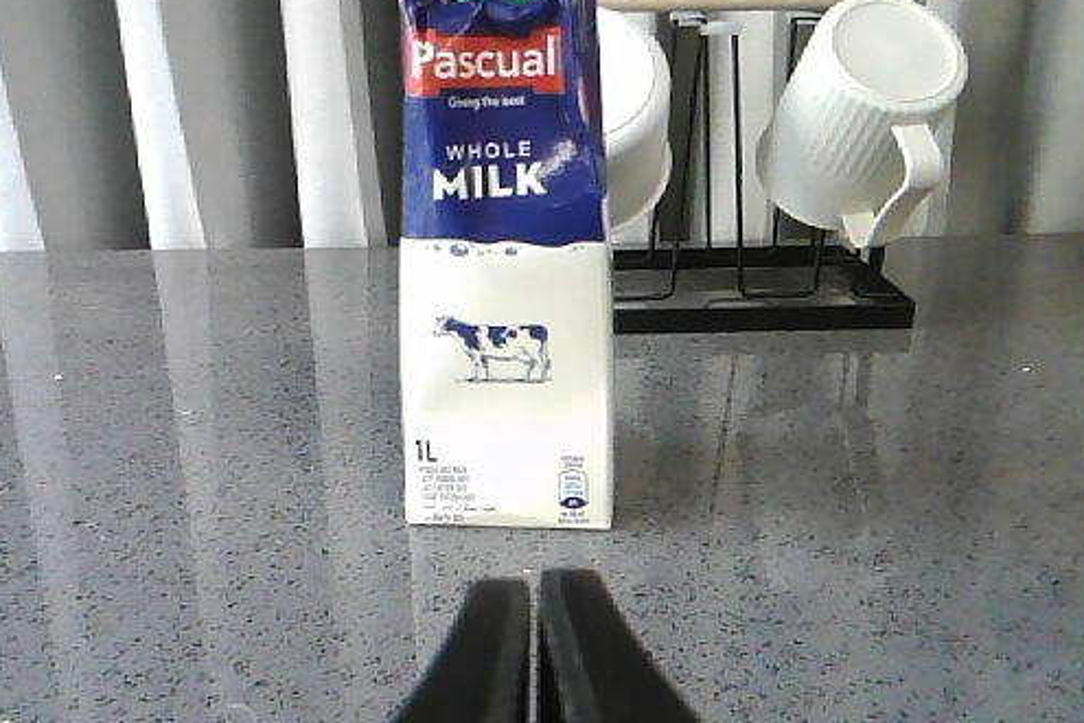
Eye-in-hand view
Suppose the image were accidentally flipped top-to-bottom. On which side of centre would the white mug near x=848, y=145 then be, right or left?
Answer: right
Which side should I shove the white mug from, right or left, so it slides out of the frame across the closer side edge?
Answer: left
